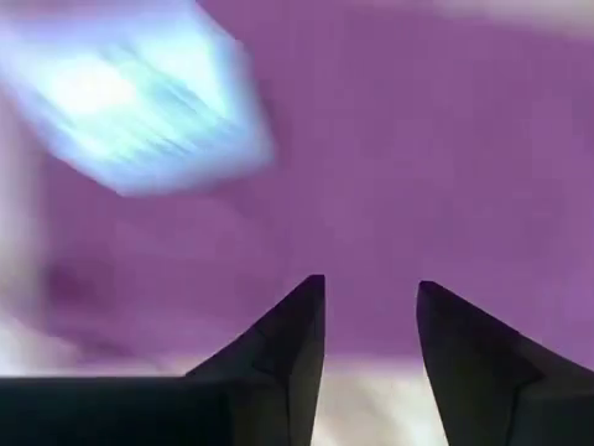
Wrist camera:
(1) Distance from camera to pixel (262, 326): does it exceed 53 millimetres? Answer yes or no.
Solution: yes
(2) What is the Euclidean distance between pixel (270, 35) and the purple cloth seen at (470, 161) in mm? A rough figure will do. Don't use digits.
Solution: seventy-four millimetres
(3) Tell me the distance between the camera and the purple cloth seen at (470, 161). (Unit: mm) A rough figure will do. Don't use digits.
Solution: one hundred twenty-seven millimetres
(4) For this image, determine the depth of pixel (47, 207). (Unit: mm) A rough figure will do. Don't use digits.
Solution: one hundred thirty-six millimetres
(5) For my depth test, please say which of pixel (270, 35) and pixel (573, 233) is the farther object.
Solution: pixel (573, 233)
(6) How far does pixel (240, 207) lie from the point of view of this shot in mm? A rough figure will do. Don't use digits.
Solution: one hundred thirty-six millimetres
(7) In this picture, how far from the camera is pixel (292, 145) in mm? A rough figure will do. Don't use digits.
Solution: one hundred twenty-seven millimetres
